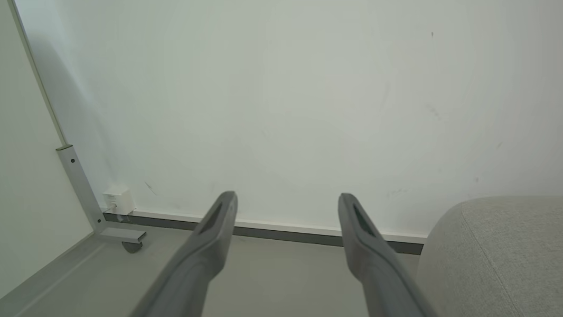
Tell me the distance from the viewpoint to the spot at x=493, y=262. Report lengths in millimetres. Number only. 293
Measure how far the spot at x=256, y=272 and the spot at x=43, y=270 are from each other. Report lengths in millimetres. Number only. 613
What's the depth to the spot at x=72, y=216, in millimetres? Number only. 805
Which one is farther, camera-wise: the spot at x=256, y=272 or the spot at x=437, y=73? spot at x=256, y=272
